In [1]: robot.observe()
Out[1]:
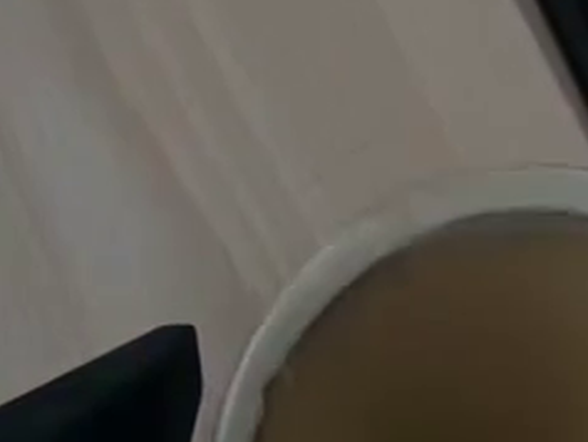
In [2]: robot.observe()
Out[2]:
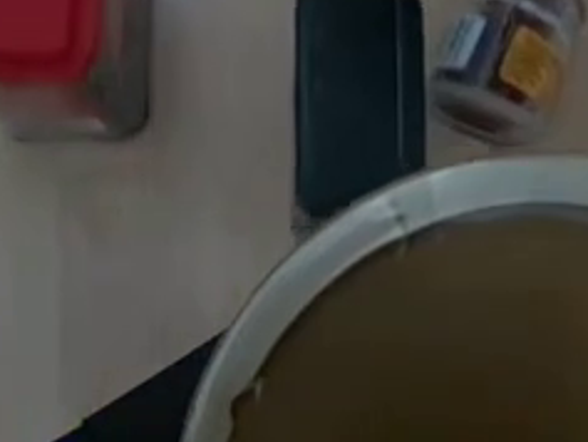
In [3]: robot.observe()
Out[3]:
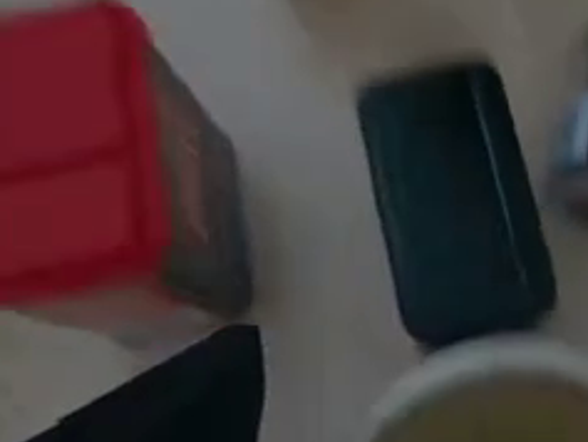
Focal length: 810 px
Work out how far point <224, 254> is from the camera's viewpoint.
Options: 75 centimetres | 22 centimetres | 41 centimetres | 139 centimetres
22 centimetres
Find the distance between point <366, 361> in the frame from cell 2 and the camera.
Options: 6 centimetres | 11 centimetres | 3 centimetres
6 centimetres
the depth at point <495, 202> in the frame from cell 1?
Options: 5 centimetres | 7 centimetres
7 centimetres
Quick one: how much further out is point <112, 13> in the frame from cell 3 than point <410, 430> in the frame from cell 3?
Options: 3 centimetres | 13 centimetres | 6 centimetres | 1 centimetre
6 centimetres
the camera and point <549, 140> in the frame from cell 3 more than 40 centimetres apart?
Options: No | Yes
No
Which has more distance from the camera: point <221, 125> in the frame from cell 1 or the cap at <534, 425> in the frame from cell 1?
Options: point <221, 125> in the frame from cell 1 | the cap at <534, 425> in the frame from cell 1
point <221, 125> in the frame from cell 1
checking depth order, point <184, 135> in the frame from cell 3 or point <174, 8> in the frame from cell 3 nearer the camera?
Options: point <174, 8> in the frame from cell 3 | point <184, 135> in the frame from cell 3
point <184, 135> in the frame from cell 3
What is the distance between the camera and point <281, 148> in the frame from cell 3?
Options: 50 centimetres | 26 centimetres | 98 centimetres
26 centimetres
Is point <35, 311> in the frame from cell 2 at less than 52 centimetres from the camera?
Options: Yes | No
Yes
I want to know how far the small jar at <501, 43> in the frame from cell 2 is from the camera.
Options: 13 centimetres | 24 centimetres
24 centimetres
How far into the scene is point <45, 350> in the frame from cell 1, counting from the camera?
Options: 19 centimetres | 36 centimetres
19 centimetres
